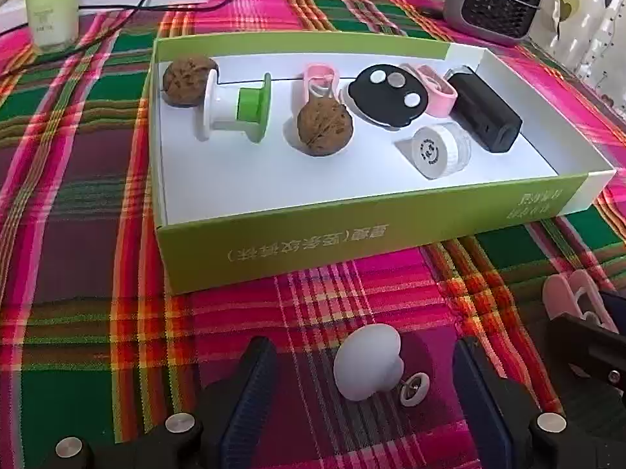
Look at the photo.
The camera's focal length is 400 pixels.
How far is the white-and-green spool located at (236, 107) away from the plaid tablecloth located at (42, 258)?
11.2 cm
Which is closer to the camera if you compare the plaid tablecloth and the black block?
The plaid tablecloth
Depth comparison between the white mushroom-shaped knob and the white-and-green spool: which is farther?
The white-and-green spool
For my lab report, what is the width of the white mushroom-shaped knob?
2.1 cm
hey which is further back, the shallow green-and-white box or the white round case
The white round case
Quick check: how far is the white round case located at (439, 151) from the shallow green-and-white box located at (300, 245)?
9.1 cm
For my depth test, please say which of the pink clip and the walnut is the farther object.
The walnut
